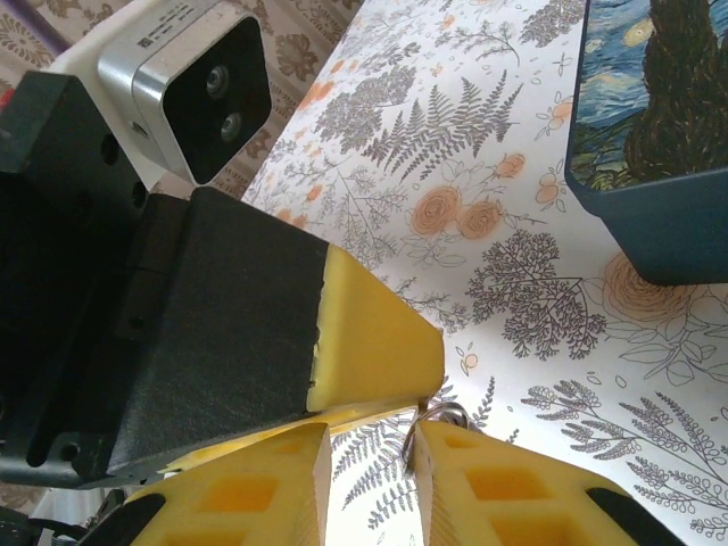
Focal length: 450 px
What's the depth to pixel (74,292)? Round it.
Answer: 9 cm
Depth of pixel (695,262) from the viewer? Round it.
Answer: 16 cm
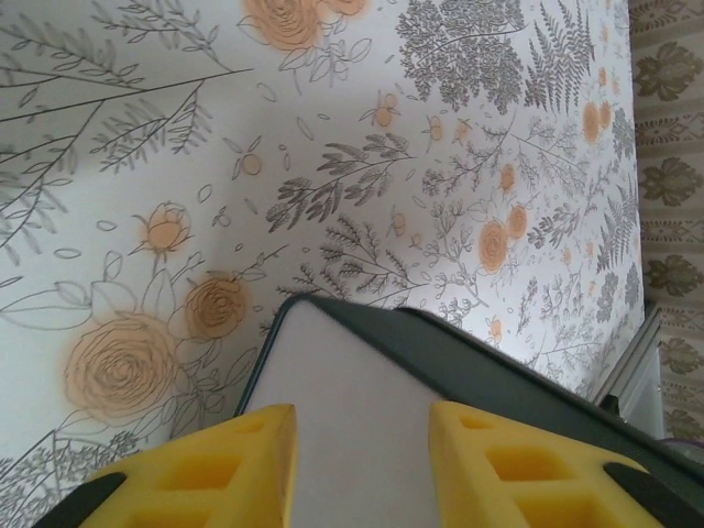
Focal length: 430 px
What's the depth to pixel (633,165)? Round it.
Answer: 53 cm
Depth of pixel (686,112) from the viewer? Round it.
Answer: 53 cm
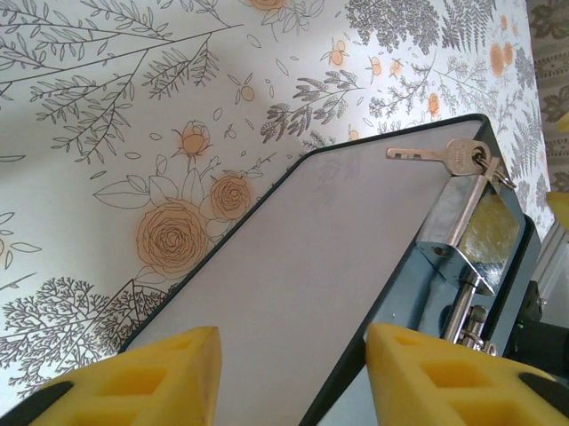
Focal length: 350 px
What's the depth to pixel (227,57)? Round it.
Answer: 20 cm
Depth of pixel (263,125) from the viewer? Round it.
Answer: 22 cm
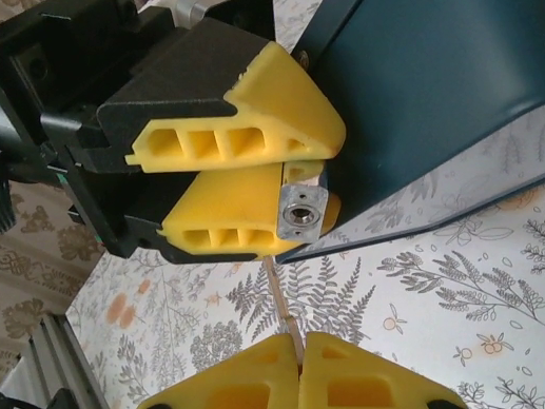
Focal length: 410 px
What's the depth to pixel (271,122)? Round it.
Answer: 12 cm
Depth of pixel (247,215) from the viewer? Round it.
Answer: 15 cm
